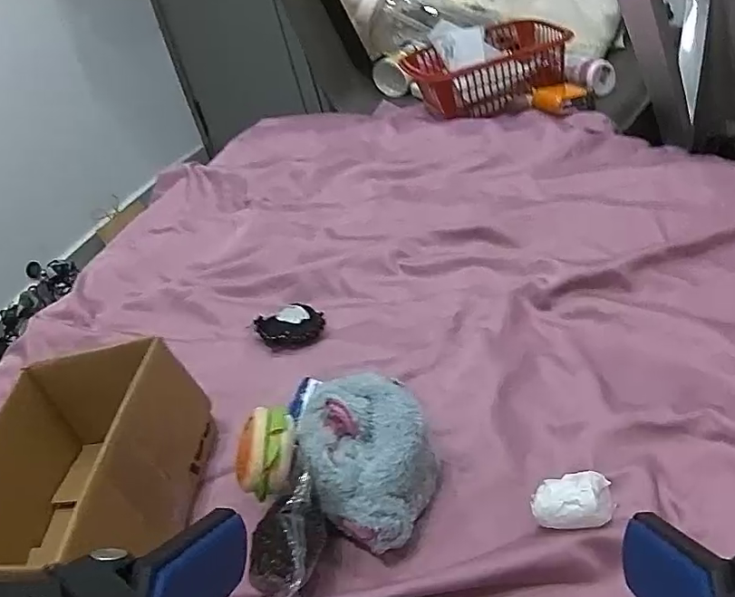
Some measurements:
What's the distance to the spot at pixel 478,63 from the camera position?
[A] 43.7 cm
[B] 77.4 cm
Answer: B
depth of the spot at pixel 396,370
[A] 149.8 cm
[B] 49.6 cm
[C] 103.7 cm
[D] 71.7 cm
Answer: B
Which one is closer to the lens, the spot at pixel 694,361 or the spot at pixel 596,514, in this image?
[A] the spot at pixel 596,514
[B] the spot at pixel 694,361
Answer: A
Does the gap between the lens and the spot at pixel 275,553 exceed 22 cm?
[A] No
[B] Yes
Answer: B
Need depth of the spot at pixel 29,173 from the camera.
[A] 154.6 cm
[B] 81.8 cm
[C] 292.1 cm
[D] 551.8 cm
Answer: A
